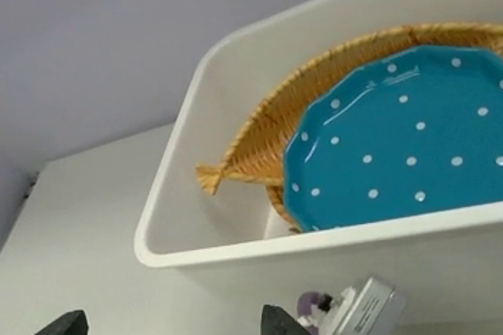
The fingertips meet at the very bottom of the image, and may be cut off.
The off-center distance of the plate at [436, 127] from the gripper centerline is 193 mm right.
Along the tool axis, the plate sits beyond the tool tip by 267 mm.
